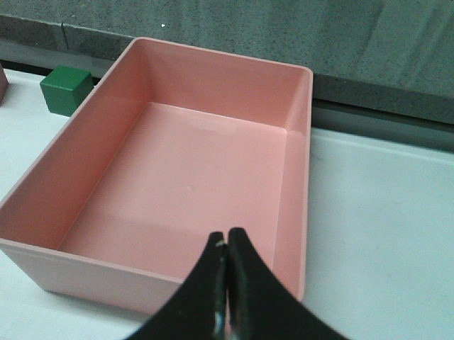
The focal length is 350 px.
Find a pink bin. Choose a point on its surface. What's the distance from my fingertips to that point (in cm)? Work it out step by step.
Where the fingertips would meet: pixel (233, 257), depth: about 11.7 cm
Pink bin: pixel (85, 146), depth: about 37.7 cm
Forward = object depth - fingertip depth = 37.7 - 11.7 = 26.0 cm
Right of the fingertips: about -15.2 cm
Down from the fingertips: about -4.9 cm
Total distance = sqrt(forward^2 + right^2 + down^2) = sqrt(26.0^2 + (-15.2)^2 + (-4.9)^2) = 30.5 cm
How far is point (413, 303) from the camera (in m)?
0.359
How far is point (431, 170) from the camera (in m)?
0.500
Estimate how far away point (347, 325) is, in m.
0.337
